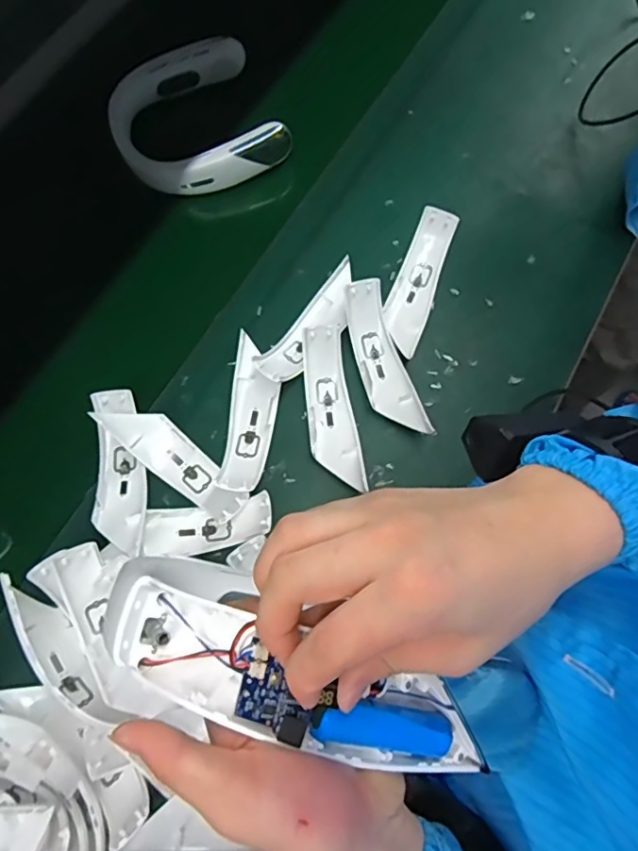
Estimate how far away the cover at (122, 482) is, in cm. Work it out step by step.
Edges: (119, 389), (121, 552)
True size ~ 16.9 cm
Size in pixels = sqrt((121 - 119)**2 + (552 - 389)**2) = 163 px
Focal length ~ 540 px
Distance from the camera = focal length * true size / size in pixels = 540 * 16.9 / 163 = 56.0 cm
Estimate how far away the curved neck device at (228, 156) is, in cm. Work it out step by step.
Edges: (109, 126), (246, 54)
True size ~ 20.1 cm
Size in pixels = sqrt((246 - 109)**2 + (126 - 54)**2) = 155 px
Distance from the camera = focal length * true size / size in pixels = 540 * 20.1 / 155 = 70.0 cm
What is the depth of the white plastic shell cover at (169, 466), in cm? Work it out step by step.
Edges: (105, 412), (227, 521)
True size ~ 17.1 cm
Size in pixels = sqrt((227 - 105)**2 + (521 - 412)**2) = 164 px
Distance from the camera = focal length * true size / size in pixels = 540 * 17.1 / 164 = 56.3 cm
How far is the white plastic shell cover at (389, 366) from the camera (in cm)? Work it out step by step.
Edges: (352, 282), (406, 428)
True size ~ 17.4 cm
Size in pixels = sqrt((406 - 352)**2 + (428 - 282)**2) = 156 px
Distance from the camera = focal length * true size / size in pixels = 540 * 17.4 / 156 = 60.2 cm
